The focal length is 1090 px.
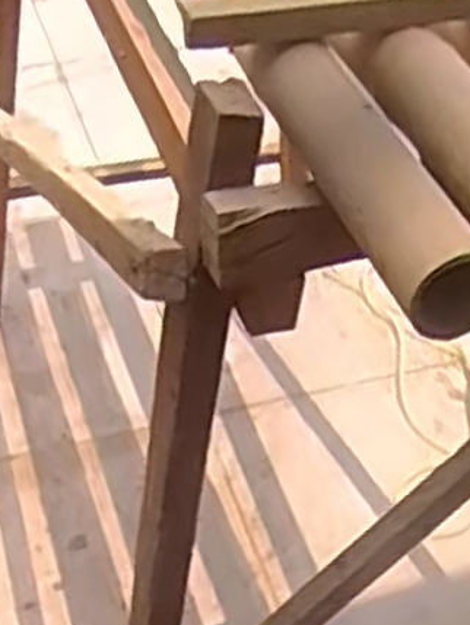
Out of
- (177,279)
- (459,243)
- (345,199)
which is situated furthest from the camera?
(177,279)

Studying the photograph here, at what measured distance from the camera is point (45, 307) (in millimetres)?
1875

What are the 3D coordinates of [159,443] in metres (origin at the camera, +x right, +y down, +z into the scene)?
(-0.063, 0.111, 0.929)

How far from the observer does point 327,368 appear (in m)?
1.867

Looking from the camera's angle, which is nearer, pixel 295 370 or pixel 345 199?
pixel 345 199

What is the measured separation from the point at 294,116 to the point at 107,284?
48.50 inches

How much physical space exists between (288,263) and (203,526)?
856mm

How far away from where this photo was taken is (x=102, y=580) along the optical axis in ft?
5.011

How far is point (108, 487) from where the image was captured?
165.4 centimetres

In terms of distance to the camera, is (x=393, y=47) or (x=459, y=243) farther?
(x=393, y=47)

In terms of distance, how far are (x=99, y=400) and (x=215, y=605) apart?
0.405 meters

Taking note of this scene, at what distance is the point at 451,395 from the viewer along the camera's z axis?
72.90 inches

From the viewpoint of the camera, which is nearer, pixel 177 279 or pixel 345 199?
pixel 345 199

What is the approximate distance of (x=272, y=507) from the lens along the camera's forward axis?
167.4cm

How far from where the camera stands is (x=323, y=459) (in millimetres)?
1772

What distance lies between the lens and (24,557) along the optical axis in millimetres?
1556

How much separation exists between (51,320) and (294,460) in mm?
469

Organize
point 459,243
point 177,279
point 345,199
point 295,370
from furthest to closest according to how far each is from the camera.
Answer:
point 295,370 → point 177,279 → point 345,199 → point 459,243

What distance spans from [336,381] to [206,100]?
45.96 inches

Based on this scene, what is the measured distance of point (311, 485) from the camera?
5.637ft

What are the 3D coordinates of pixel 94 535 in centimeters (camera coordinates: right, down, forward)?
(-20.0, 31.7, 156.7)

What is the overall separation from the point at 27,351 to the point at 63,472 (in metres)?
0.288

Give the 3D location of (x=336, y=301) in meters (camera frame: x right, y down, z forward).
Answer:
(0.181, -0.020, 1.945)
